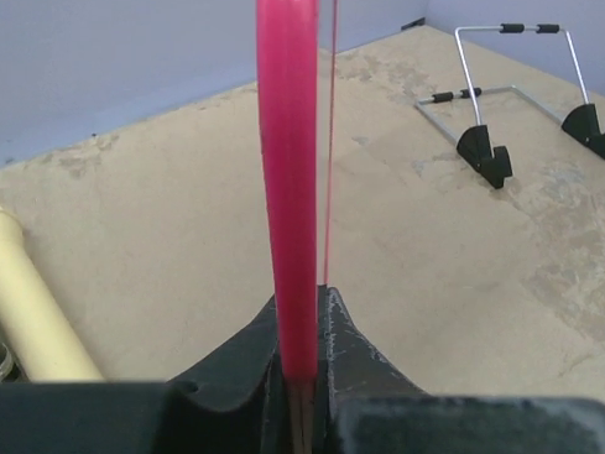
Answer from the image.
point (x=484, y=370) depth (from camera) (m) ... 0.313
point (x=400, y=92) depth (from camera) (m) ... 0.599
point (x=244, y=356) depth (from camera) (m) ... 0.092
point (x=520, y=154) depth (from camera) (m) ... 0.504
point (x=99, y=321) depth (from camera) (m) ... 0.341
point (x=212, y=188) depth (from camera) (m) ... 0.450
